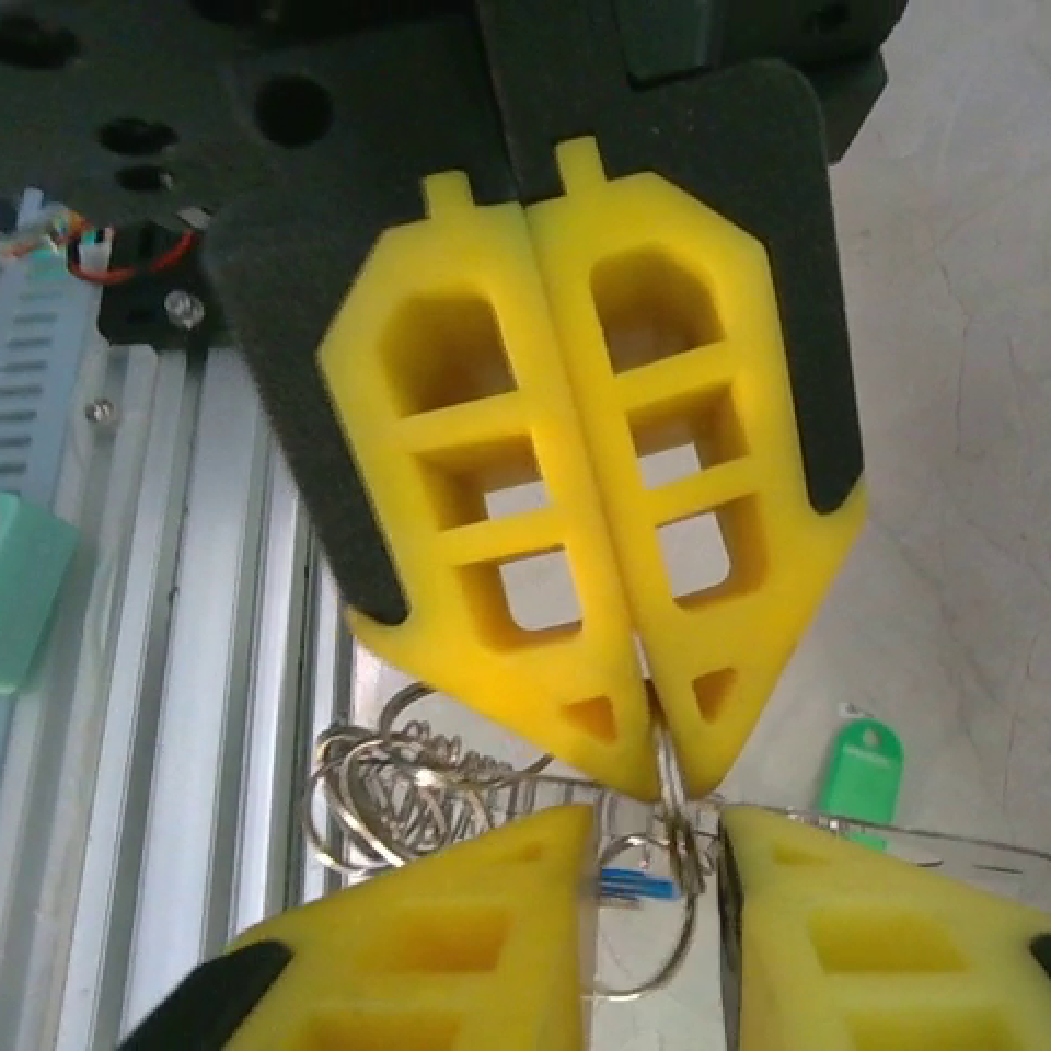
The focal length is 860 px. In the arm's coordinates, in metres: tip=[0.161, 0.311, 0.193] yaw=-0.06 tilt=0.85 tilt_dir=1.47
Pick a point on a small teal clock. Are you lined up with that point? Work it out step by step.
Small teal clock: pixel (14, 548)
Spot straight below the gripper: (635, 875)
Gap right in the image ≈ -0.198 m
Gap up in the image ≈ 0.097 m
Image right, in the arm's axes = (cos(yaw), sin(yaw)) = (cos(-0.06), sin(-0.06)) = (0.998, -0.060)
Image up, in the arm's axes = (-sin(yaw), cos(yaw)) = (0.060, 0.998)
Move = gap right × image right + gap up × image up = -0.198 × (0.998, -0.060) + 0.097 × (0.060, 0.998) = (-0.192, 0.109) m
Target = tip + move = (0.161, 0.311) + (-0.192, 0.109) = (-0.031, 0.420) m
Length of the move = √((-0.192)² + 0.109²) = 0.221 m
Lined up (within 0.02 m)? 0.221 ≥ 0.02, so no
